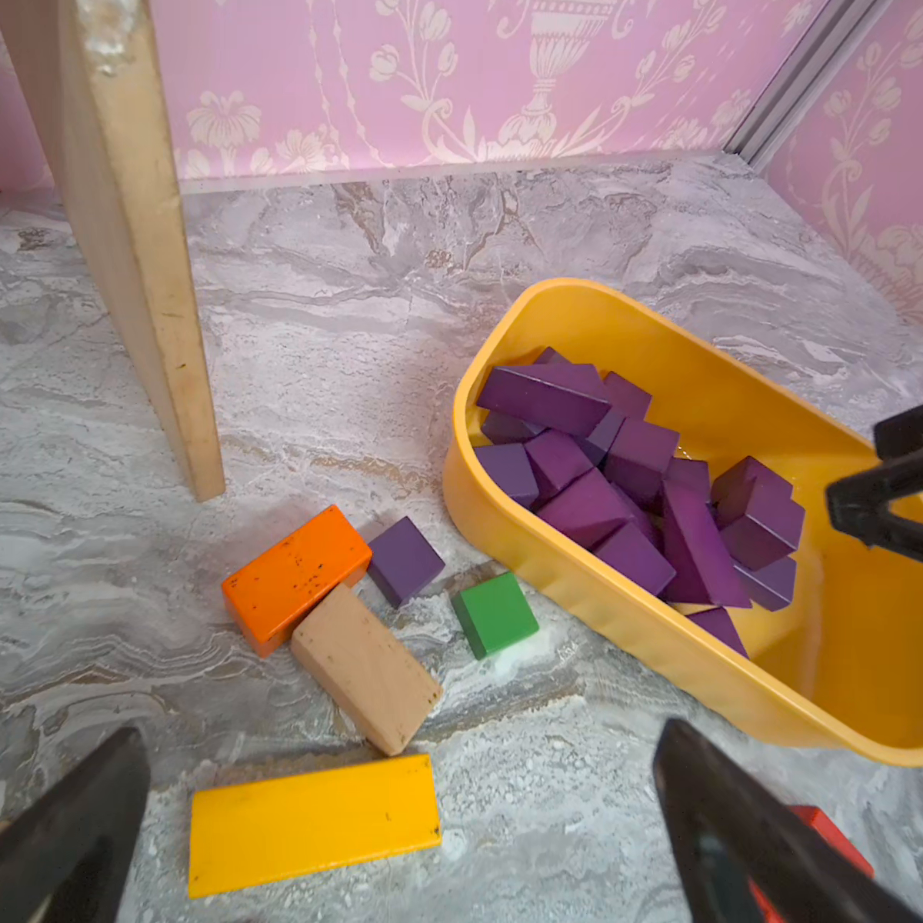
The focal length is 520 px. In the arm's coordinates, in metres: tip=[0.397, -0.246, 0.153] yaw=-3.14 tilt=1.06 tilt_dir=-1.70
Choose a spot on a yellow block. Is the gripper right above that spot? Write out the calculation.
Yellow block: at (314, 823)
Going straight down, the gripper lands at: (330, 781)
Offset right in the picture ≈ -0.004 m
Offset up in the picture ≈ -0.012 m
Picture right, in the arm's axes = (cos(yaw), sin(yaw)) = (cos(-3.14), sin(-3.14)) = (-1.000, -0.002)
Picture up, in the arm's axes = (-sin(yaw), cos(yaw)) = (0.002, -1.000)
Move = offset right × picture right + offset up × picture up = -0.004 × (-1.000, -0.002) + (-0.012) × (0.002, -1.000) = (0.004, 0.012) m
Target = tip + move = (0.397, -0.246) + (0.004, 0.012) = (0.401, -0.234) m
Distance to move = √(0.004² + 0.012²) = 0.013 m
Lined up (within 0.02 m)? 0.013 < 0.02, so yes
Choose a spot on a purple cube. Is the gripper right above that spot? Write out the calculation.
Purple cube: at (404, 561)
Going straight down, the gripper lands at: (330, 781)
Offset right in the picture ≈ 0.029 m
Offset up in the picture ≈ 0.085 m
Picture right, in the arm's axes = (cos(yaw), sin(yaw)) = (cos(-3.14), sin(-3.14)) = (-1.000, -0.002)
Picture up, in the arm's axes = (-sin(yaw), cos(yaw)) = (0.002, -1.000)
Move = offset right × picture right + offset up × picture up = 0.029 × (-1.000, -0.002) + 0.085 × (0.002, -1.000) = (-0.029, -0.085) m
Target = tip + move = (0.397, -0.246) + (-0.029, -0.085) = (0.368, -0.331) m
Distance to move = √((-0.029)² + (-0.085)²) = 0.090 m
Lined up (within 0.02 m)? 0.090 ≥ 0.02, so no
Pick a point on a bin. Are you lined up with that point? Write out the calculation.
Bin: at (871, 680)
Going straight down, the gripper lands at: (330, 781)
Offset right in the picture ≈ 0.252 m
Offset up in the picture ≈ 0.040 m
Picture right, in the arm's axes = (cos(yaw), sin(yaw)) = (cos(-3.14), sin(-3.14)) = (-1.000, -0.002)
Picture up, in the arm's axes = (-sin(yaw), cos(yaw)) = (0.002, -1.000)
Move = offset right × picture right + offset up × picture up = 0.252 × (-1.000, -0.002) + 0.040 × (0.002, -1.000) = (-0.252, -0.041) m
Target = tip + move = (0.397, -0.246) + (-0.252, -0.041) = (0.145, -0.287) m
Distance to move = √((-0.252)² + (-0.041)²) = 0.255 m
Lined up (within 0.02 m)? 0.255 ≥ 0.02, so no
